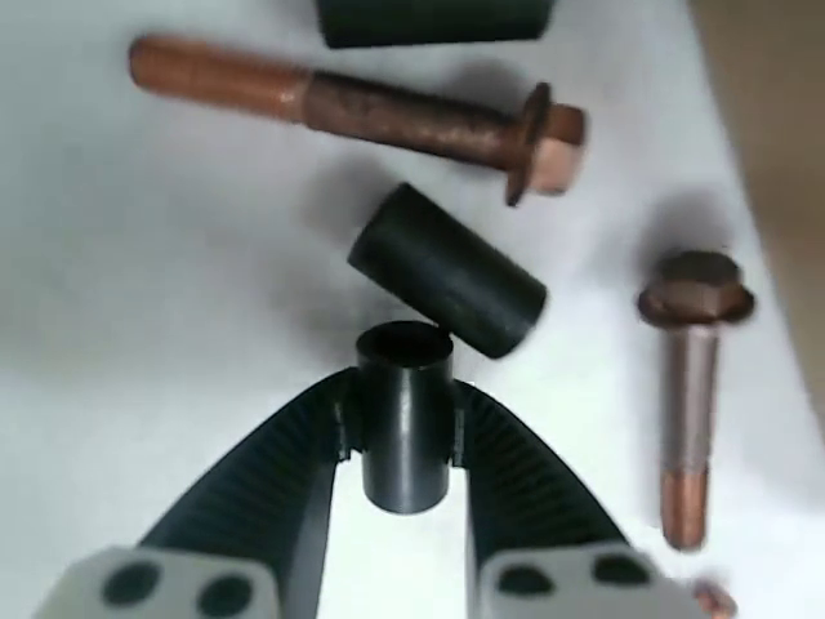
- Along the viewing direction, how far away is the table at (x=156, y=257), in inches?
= 4.5
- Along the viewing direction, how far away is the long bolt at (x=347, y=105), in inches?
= 3.9
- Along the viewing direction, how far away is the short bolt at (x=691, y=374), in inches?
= 4.5
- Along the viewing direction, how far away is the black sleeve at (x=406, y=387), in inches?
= 4.2
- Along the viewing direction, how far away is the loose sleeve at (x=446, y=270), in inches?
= 4.1
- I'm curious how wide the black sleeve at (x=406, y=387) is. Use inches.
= 0.8
